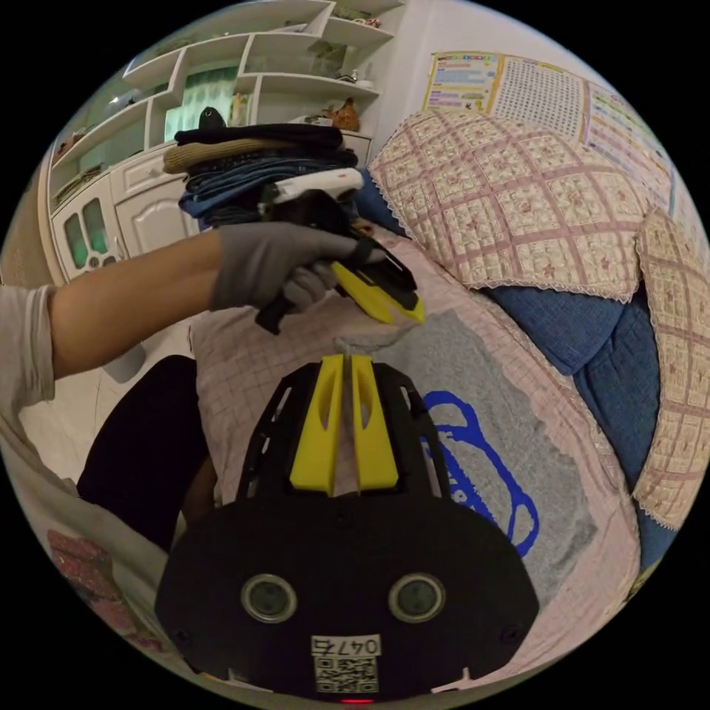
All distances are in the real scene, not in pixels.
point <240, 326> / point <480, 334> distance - 46.1 centimetres.
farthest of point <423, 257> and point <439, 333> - Point <423, 257>.
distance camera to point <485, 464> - 22.7 centimetres.
